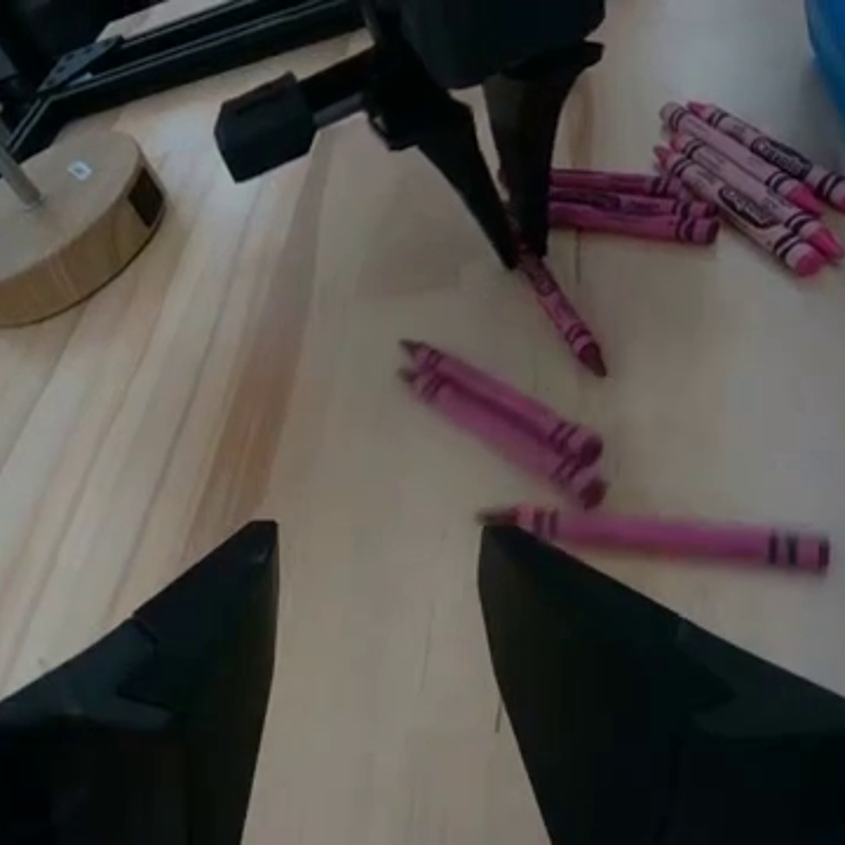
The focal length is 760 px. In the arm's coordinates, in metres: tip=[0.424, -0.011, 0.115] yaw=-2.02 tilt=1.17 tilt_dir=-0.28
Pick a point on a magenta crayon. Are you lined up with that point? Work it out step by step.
Magenta crayon: pixel (836, 188)
Spot straight below the gripper: (527, 818)
Gap right in the image ~ 0.145 m
Gap up in the image ~ 0.179 m
Image right, in the arm's axes = (cos(yaw), sin(yaw)) = (cos(-2.02), sin(-2.02)) = (-0.434, -0.901)
Image up, in the arm's axes = (-sin(yaw), cos(yaw)) = (0.901, -0.434)
Move = gap right * image right + gap up * image up = 0.145 * (-0.434, -0.901) + 0.179 * (0.901, -0.434) = (0.098, -0.208) m
Target = tip + move = (0.424, -0.011) + (0.098, -0.208) = (0.522, -0.219) m
Length of the move = sqrt(0.098**2 + (-0.208)**2) = 0.230 m
Lined up (within 0.02 m)? 0.230 >= 0.02, so no
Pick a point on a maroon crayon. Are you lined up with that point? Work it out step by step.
Maroon crayon: pixel (789, 550)
Spot straight below the gripper: (527, 818)
Gap right in the image ~ 0.080 m
Gap up in the image ~ 0.054 m
Image right, in the arm's axes = (cos(yaw), sin(yaw)) = (cos(-2.02), sin(-2.02)) = (-0.434, -0.901)
Image up, in the arm's axes = (-sin(yaw), cos(yaw)) = (0.901, -0.434)
Move = gap right * image right + gap up * image up = 0.080 * (-0.434, -0.901) + 0.054 * (0.901, -0.434) = (0.014, -0.096) m
Target = tip + move = (0.424, -0.011) + (0.014, -0.096) = (0.438, -0.107) m
Length of the move = sqrt(0.014**2 + (-0.096)**2) = 0.097 m
Lined up (within 0.02 m)? 0.097 >= 0.02, so no
